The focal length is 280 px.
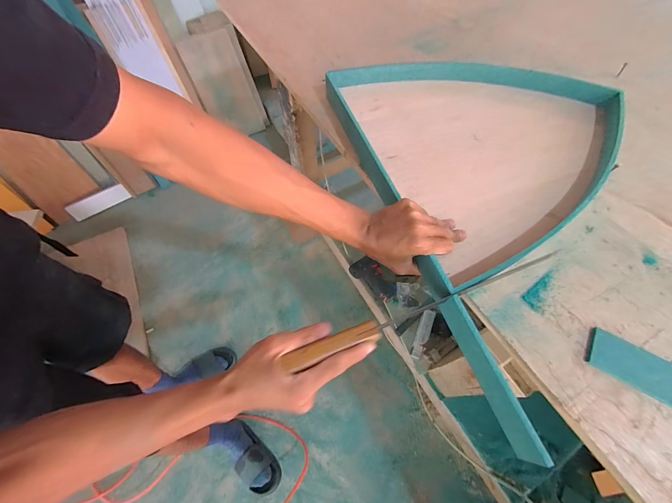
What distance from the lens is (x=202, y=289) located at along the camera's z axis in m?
1.259

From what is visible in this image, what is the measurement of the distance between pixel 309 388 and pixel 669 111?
835 millimetres

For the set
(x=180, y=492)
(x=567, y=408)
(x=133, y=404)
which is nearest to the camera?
(x=133, y=404)

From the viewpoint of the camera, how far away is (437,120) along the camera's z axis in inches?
20.83

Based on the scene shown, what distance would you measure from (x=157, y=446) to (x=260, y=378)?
0.425 ft

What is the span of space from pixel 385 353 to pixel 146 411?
3.138ft

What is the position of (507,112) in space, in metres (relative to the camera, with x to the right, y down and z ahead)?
(0.329, -0.266, 0.544)

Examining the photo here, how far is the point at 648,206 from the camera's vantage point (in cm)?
45.9

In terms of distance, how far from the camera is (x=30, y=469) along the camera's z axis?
259mm

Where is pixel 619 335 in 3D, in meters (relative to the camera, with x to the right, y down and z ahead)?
(0.362, 0.108, 0.362)

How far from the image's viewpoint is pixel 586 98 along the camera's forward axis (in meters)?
0.538

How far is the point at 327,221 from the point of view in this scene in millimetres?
356

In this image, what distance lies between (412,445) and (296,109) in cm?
119.0

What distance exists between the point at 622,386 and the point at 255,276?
1185 millimetres

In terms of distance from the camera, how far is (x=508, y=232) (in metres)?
0.417

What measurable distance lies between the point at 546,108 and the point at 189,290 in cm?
134.7

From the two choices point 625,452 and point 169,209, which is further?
point 169,209

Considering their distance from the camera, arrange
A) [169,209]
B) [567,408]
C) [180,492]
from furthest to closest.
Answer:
1. [169,209]
2. [180,492]
3. [567,408]

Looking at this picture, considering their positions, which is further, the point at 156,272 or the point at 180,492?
the point at 156,272

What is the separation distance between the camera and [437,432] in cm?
98.3

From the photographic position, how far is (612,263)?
41.0 cm

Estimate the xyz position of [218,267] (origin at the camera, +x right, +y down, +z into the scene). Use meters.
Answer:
(-0.538, 0.075, 1.298)

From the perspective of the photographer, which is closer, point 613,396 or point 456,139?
point 613,396
